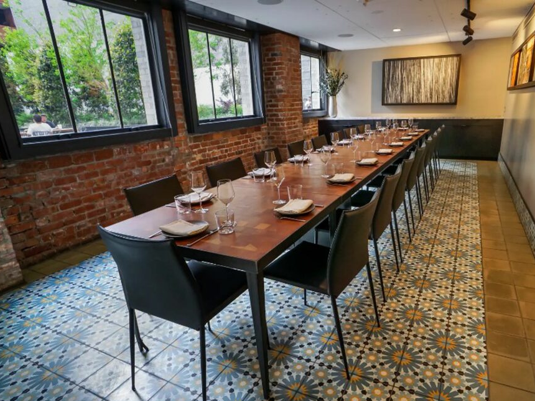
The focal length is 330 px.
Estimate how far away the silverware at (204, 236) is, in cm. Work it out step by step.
Edges: (187, 246), (218, 228)
Physical size ≈ 17.6 cm
Apparent size = √((218 - 187)² + (246 - 228)²) = 36 px
Distance = focal length × physical size / apparent size = 330 × 17.6 / 36 = 161.3 cm
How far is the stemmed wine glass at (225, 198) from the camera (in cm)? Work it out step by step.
Edges: (228, 179), (228, 215)
Physical size ≈ 20.1 cm
Apparent size = 215 - 179 = 36 px
Distance = focal length × physical size / apparent size = 330 × 20.1 / 36 = 184.3 cm
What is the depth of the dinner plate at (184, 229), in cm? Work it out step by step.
Edges: (159, 228), (208, 228)
Physical size ≈ 24.5 cm
Apparent size = 208 - 159 = 49 px
Distance = focal length × physical size / apparent size = 330 × 24.5 / 49 = 165.0 cm
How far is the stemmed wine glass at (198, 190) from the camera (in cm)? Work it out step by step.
Edges: (197, 170), (201, 212)
Physical size ≈ 24.7 cm
Apparent size = √((201 - 197)² + (212 - 170)²) = 42 px
Distance = focal length × physical size / apparent size = 330 × 24.7 / 42 = 194.1 cm
